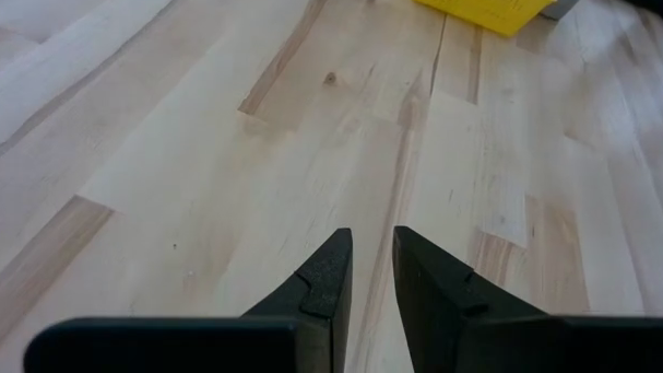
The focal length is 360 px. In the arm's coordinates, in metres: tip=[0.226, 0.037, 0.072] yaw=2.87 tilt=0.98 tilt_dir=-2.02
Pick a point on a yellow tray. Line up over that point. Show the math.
Yellow tray: pixel (496, 2)
Spot straight below the gripper: (318, 313)
Error right in the picture ~ 0.174 m
Error up in the picture ~ 0.319 m
Picture right, in the arm's axes = (cos(yaw), sin(yaw)) = (cos(2.87), sin(2.87)) = (-0.963, 0.268)
Picture up, in the arm's axes = (-sin(yaw), cos(yaw)) = (-0.268, -0.963)
Move = error right * picture right + error up * picture up = 0.174 * (-0.963, 0.268) + 0.319 * (-0.268, -0.963) = (-0.253, -0.261) m
Goal = tip + move = (0.226, 0.037) + (-0.253, -0.261) = (-0.027, -0.224) m
Length of the move = sqrt((-0.253)**2 + (-0.261)**2) = 0.363 m
Lined up to begin with (within 0.02 m)? 0.363 >= 0.02, so no
